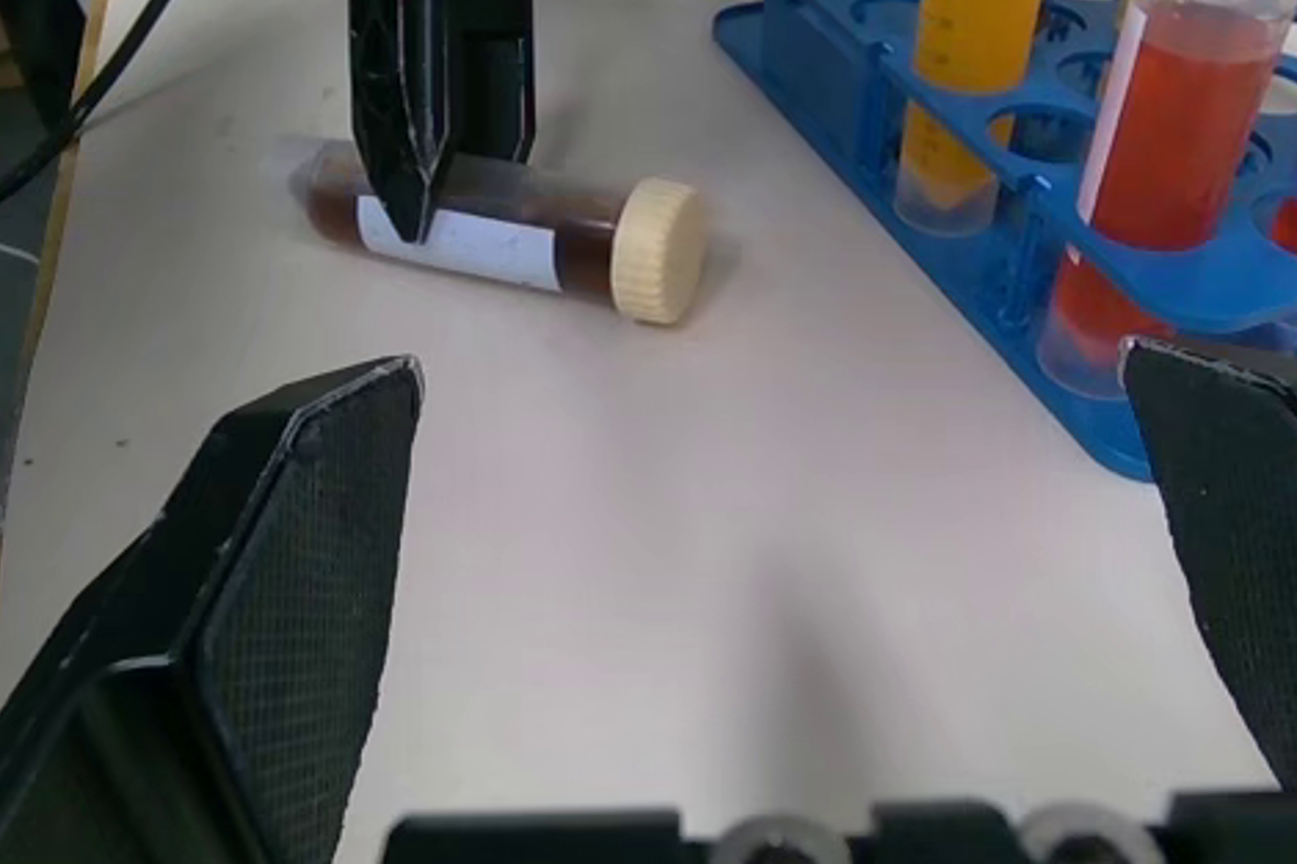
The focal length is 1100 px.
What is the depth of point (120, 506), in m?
0.226
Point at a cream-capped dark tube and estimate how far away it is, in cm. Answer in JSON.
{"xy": [528, 227], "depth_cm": 25.8}
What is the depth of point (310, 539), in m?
0.076
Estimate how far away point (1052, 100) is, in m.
0.260
